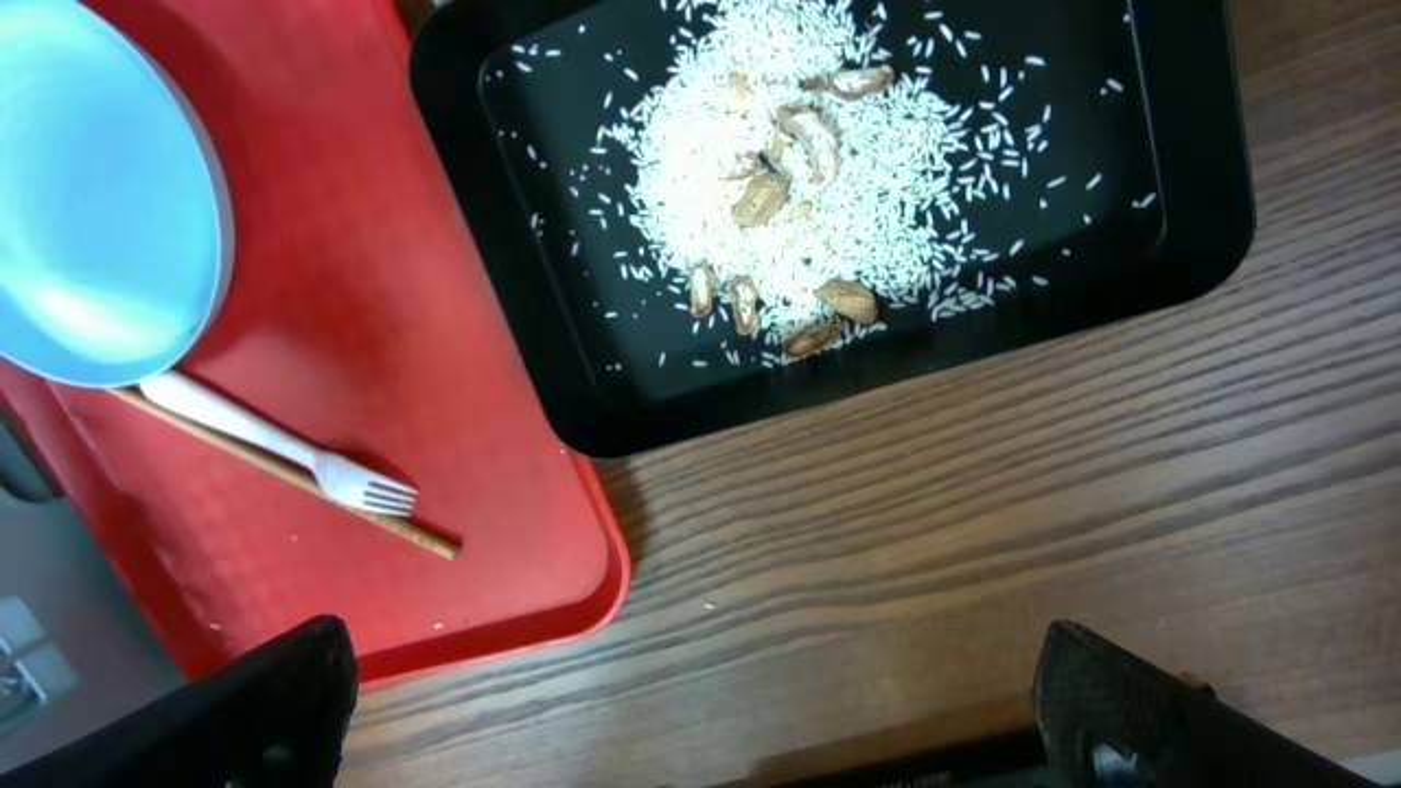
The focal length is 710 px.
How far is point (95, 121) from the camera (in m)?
0.331
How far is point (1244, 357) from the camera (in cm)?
28.8
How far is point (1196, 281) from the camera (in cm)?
25.7
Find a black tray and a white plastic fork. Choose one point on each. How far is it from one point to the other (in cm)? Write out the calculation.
Black tray: pixel (1161, 138), depth ≈ 26.5 cm
White plastic fork: pixel (357, 489), depth ≈ 36.6 cm
Difference in the image plane ≈ 37.9 cm
Depth difference = 36.6 - 26.5 = 10.1 cm
Distance = sqrt(difference in the image plane^2 + depth difference^2) = sqrt(37.9^2 + 10.1^2) = 39.2 cm
